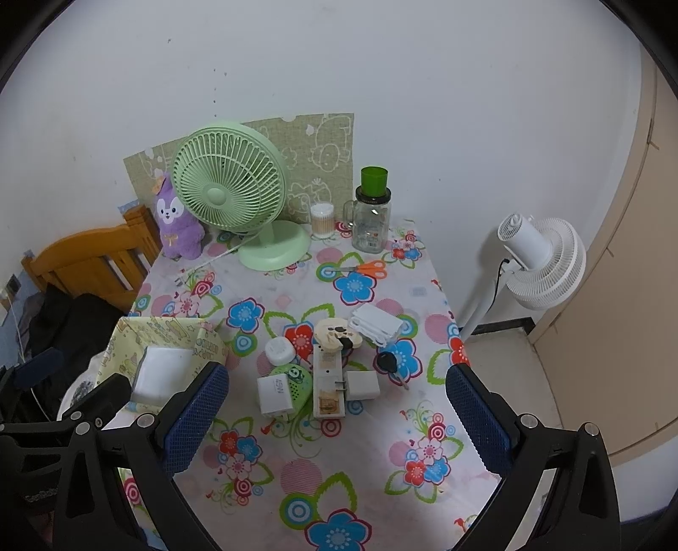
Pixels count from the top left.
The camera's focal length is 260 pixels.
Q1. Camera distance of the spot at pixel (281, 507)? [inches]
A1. 10.0 inches.

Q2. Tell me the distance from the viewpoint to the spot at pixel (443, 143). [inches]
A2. 20.5 inches.

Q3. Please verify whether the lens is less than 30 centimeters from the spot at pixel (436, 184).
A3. No.

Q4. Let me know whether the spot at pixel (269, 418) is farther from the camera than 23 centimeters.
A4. Yes.

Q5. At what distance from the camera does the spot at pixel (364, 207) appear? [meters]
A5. 0.500 meters.

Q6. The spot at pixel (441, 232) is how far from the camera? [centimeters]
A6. 72.4 centimeters.

